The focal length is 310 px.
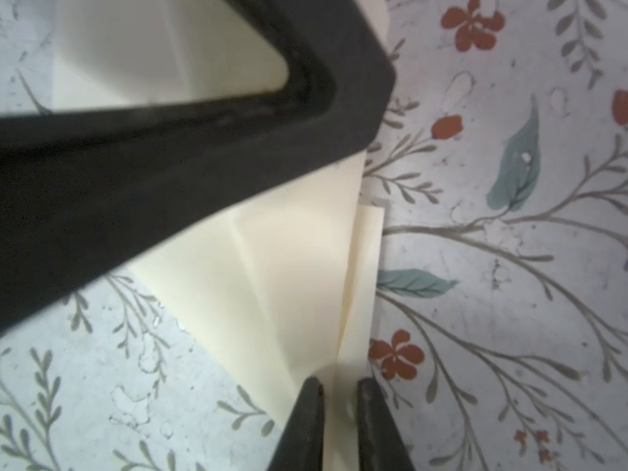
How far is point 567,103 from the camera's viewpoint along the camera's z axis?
0.082 metres

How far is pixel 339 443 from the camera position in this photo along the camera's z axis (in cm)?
10.0

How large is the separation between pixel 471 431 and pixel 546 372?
2.8cm

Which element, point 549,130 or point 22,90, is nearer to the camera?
point 549,130

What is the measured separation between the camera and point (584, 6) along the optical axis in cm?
8.0

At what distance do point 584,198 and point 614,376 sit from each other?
0.050 metres

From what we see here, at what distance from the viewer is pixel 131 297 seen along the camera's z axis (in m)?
0.111

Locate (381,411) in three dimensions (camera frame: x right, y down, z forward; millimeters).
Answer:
(17, 41, 79)

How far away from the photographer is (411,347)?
0.313ft

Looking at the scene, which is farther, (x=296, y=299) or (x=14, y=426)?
(x=14, y=426)

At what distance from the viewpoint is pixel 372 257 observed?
0.094 m

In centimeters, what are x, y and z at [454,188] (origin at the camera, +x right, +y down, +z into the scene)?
(4.2, -1.3, 9.0)

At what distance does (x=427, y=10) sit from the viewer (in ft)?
0.288

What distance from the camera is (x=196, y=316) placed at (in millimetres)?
107

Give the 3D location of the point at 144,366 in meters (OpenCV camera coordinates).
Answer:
(-0.056, 0.041, 0.112)

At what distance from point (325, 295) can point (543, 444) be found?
0.253 ft

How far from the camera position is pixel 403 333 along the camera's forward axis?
0.095 metres

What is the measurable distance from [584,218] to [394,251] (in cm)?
5.6

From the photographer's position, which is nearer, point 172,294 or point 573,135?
point 573,135

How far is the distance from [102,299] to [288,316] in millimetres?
64

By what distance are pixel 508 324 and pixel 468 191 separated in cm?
3.9
